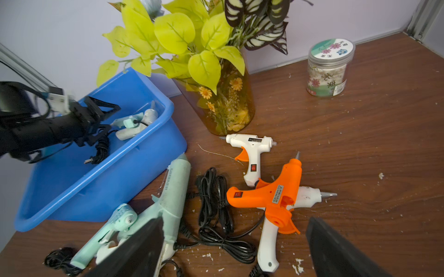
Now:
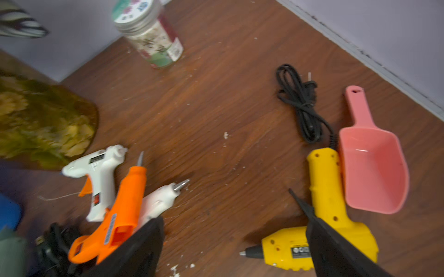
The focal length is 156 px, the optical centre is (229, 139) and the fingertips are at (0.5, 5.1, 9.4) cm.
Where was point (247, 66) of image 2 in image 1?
[422, 124]
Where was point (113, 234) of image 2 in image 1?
[281, 199]
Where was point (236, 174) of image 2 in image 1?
[389, 216]
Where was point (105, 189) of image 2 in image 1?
[258, 164]
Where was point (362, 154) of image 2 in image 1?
out of view
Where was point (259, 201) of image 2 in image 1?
[418, 259]
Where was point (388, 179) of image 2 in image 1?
out of view
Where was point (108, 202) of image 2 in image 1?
[259, 174]
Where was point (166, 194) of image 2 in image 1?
[314, 195]
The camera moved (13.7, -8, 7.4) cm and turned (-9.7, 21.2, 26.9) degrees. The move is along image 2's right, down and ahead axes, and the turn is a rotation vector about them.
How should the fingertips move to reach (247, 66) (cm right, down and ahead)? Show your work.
Match in image 1: (422, 124)
Lens distortion: small
With the camera's turn undone = (422, 124) rotated by (9.7, -21.2, -26.9) degrees = (302, 49)
Disparity in x = 302 - 247 = 55 px
Pixels from centre = 302 - 229 = 73 px
Depth = (focal length * move right - pixels from centre * move ahead) / disparity = (156 * 13.7 - 73 * 7.4) / 55 = (2137.2 - 540.2) / 55 = 1597 / 55 = 29.0 cm
Right of the camera ~ 3.3 cm
Down from the camera ~ -12.8 cm
Offset = (right, down, depth) - fingertips = (3.3, -12.8, 29.0) - (0.5, 5.1, 9.4) = (2.8, -17.9, 19.6) cm
Would the fingertips close on that exact spot? no
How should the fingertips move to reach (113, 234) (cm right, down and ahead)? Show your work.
Match in image 1: (281, 199)
Lens distortion: small
With the camera's turn undone = (281, 199) rotated by (9.7, -21.2, -26.9) degrees = (236, 154)
Disparity in x = 236 - 113 = 123 px
Pixels from centre = 236 - 229 = 7 px
Depth = (focal length * move right - pixels from centre * move ahead) / disparity = (156 * 13.7 - 7 * 7.4) / 123 = (2137.2 - 51.8) / 123 = 2085.4 / 123 = 17.0 cm
Right of the camera ~ -12.7 cm
Down from the camera ~ 9.8 cm
Offset = (right, down, depth) - fingertips = (-12.7, 9.8, 17.0) - (0.5, 5.1, 9.4) = (-13.2, 4.7, 7.6) cm
Would the fingertips close on that exact spot? no
